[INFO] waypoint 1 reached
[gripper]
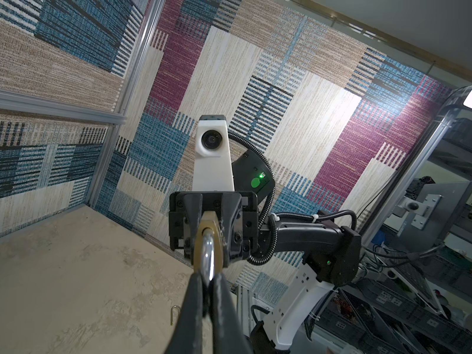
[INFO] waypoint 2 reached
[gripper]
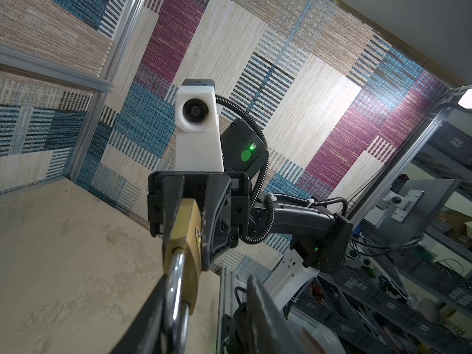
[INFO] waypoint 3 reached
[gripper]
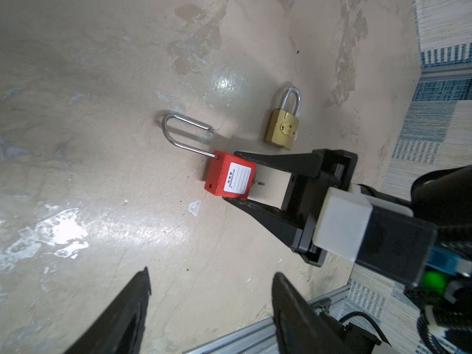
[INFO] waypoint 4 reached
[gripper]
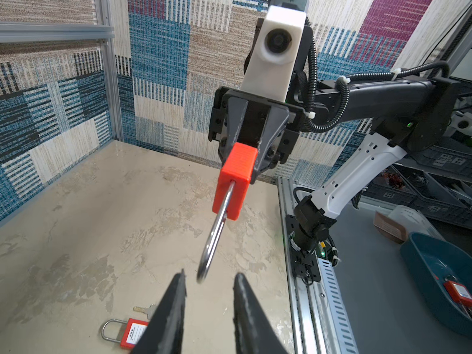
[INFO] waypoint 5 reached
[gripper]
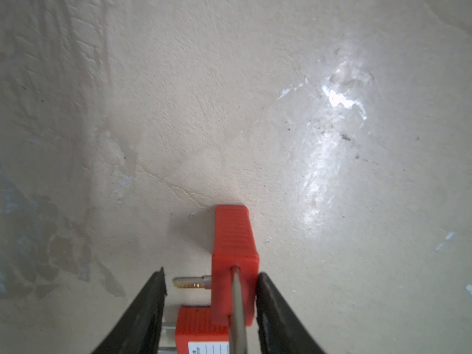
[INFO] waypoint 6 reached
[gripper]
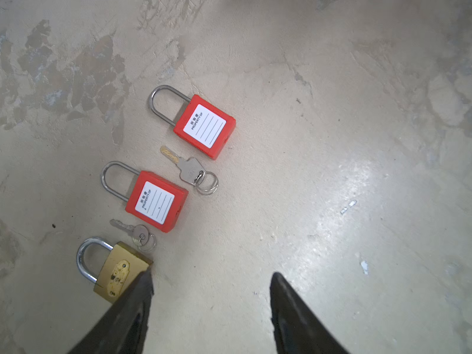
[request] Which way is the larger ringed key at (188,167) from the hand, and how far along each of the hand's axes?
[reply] Left 0.8 inches, then up 0.1 inches, then forward 4.6 inches.
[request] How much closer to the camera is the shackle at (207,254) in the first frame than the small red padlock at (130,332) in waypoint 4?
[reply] 10.2 inches.
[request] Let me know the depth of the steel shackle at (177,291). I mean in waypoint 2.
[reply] 3.0 inches.
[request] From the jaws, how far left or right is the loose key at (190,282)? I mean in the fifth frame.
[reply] Left 0.6 inches.
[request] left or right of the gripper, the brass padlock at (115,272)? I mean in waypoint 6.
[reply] Left.
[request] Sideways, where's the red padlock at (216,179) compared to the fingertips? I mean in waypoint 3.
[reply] Right 0.3 inches.
